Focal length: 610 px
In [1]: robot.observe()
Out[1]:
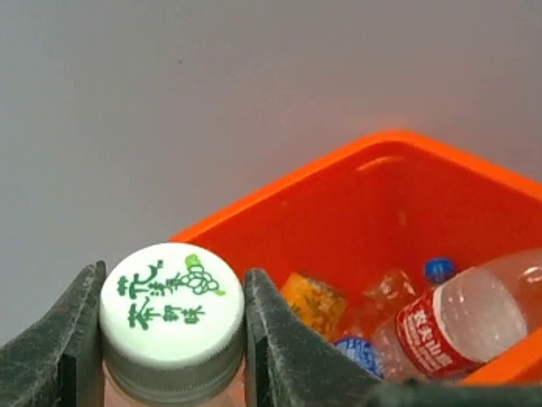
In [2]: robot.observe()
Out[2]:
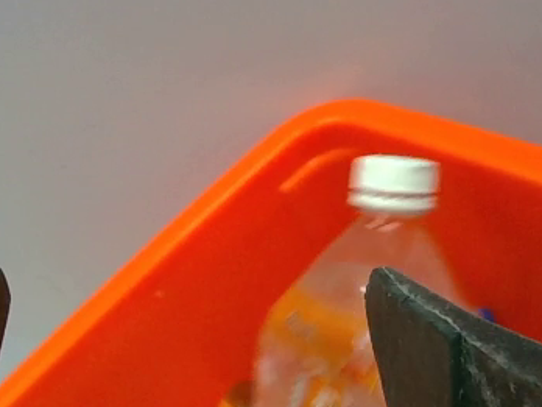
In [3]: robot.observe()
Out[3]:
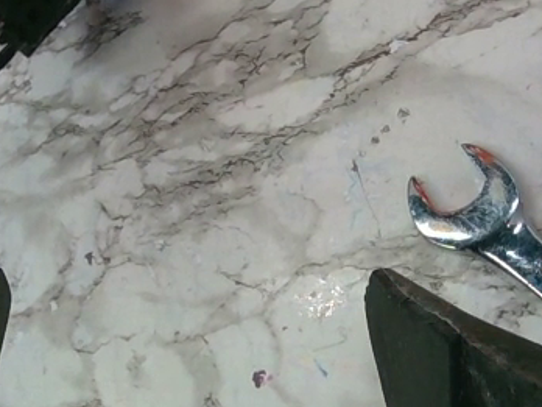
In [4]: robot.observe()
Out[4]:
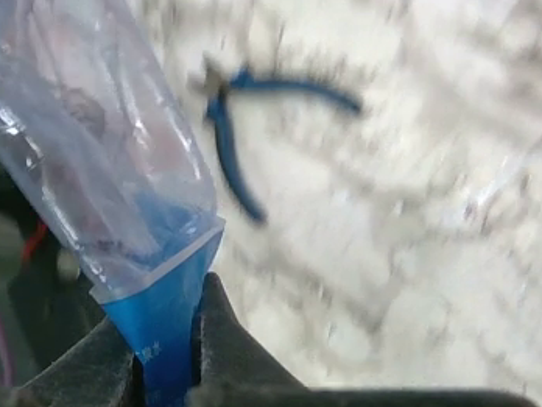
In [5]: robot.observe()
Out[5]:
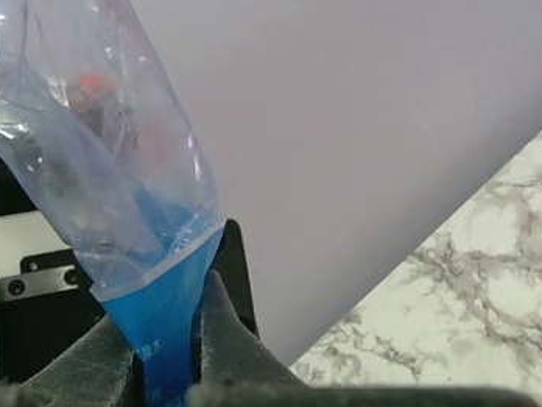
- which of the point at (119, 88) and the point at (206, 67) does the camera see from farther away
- the point at (206, 67)
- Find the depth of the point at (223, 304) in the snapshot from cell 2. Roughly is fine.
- approx. 347 millimetres
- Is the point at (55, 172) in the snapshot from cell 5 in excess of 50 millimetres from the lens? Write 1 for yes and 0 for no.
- 1
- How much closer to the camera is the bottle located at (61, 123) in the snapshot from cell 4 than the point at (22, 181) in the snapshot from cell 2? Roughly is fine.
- 289 millimetres
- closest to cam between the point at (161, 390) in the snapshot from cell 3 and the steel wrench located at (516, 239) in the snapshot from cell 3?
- the steel wrench located at (516, 239) in the snapshot from cell 3
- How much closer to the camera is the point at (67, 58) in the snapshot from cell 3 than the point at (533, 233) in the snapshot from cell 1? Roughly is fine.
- 74 millimetres
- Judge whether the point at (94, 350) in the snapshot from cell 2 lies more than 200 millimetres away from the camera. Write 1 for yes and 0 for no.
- 1
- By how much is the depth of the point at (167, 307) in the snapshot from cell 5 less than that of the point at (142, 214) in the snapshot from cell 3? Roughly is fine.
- 282 millimetres
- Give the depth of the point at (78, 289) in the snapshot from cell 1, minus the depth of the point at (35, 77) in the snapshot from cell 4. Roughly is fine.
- 29 millimetres
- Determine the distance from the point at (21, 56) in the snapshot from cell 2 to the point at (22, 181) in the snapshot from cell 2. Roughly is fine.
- approx. 93 millimetres
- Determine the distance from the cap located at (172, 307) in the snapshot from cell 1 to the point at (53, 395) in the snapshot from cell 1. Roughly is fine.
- approx. 40 millimetres
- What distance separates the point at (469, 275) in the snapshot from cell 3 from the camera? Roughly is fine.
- approx. 281 millimetres
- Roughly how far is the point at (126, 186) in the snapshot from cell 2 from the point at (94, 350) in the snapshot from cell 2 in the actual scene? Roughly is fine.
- approx. 119 millimetres
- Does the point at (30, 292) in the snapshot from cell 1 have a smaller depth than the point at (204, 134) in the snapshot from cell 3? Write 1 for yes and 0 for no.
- 0
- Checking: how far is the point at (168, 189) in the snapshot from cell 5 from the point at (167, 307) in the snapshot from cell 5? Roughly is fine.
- approx. 21 millimetres
